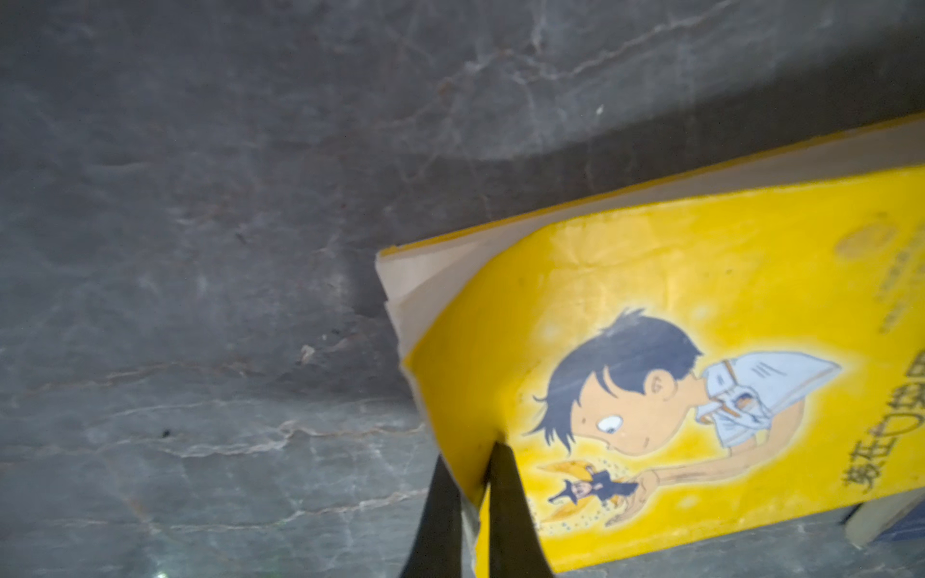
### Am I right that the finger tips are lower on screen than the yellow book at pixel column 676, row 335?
yes

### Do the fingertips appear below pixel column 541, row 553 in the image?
no

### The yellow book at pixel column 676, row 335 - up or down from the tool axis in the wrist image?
up

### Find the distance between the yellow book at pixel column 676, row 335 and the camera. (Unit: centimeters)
8.9

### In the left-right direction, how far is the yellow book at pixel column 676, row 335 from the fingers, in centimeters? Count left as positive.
-5.8

